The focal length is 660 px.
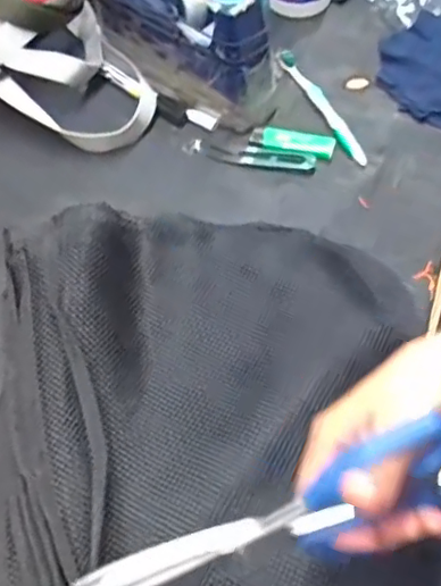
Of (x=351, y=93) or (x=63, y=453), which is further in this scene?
(x=351, y=93)

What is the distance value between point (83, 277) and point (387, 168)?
1.004ft

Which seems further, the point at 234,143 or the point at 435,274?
the point at 234,143

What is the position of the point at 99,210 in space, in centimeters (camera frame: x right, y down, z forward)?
(-9.0, -6.2, 49.2)

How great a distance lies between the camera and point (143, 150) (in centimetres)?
61.9

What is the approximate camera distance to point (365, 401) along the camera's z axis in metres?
0.328

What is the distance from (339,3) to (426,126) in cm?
22.3

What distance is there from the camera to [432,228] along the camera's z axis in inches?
21.88

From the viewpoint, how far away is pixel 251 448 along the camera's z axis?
421 mm

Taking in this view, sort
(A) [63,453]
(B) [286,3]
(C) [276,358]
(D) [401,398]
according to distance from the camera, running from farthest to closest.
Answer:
(B) [286,3]
(C) [276,358]
(A) [63,453]
(D) [401,398]

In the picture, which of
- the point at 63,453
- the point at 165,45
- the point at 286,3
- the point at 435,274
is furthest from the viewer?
the point at 286,3

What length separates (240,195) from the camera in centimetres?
58.1

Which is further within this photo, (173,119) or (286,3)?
(286,3)

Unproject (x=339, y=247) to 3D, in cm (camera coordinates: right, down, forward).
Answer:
(10.0, -3.9, 54.4)

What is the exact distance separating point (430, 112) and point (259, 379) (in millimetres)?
345

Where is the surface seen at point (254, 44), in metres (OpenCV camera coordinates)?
(0.029, -0.218, 0.566)

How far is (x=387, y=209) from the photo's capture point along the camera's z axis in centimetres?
56.9

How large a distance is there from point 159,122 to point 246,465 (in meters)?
0.361

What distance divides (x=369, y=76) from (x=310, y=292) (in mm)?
296

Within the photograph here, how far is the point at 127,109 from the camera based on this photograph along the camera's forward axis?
2.105 feet

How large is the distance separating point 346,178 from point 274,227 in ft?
0.303

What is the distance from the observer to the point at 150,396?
0.433 m

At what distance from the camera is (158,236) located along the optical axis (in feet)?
1.666
